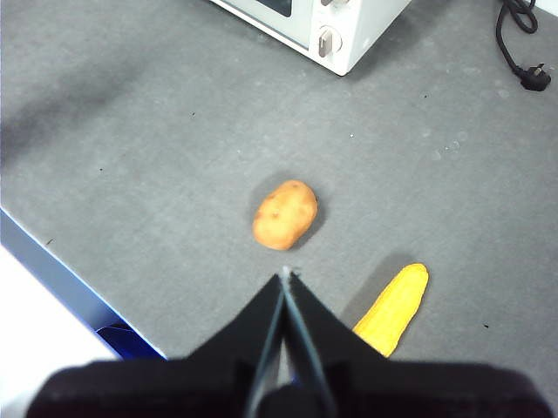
Which one's further back, the spot at pixel (499, 136) or the spot at pixel (146, 313)? Answer in a sentence.
Of the spot at pixel (499, 136) and the spot at pixel (146, 313), the one with the larger depth is the spot at pixel (499, 136).
Identify whichever of the spot at pixel (521, 32) and the spot at pixel (23, 195) lies farther from the camera. Answer in a sentence.
Comparing how far the spot at pixel (521, 32) and the spot at pixel (23, 195) are from the camera, the farther is the spot at pixel (521, 32).
What is the distance between the camera and the spot at pixel (381, 19) (inches)? Answer in a sentence.
The spot at pixel (381, 19) appears at a camera distance of 21.7 inches.
Determine whether the spot at pixel (172, 289) is positioned farther from the camera than the spot at pixel (92, 26). Return a boolean.
False
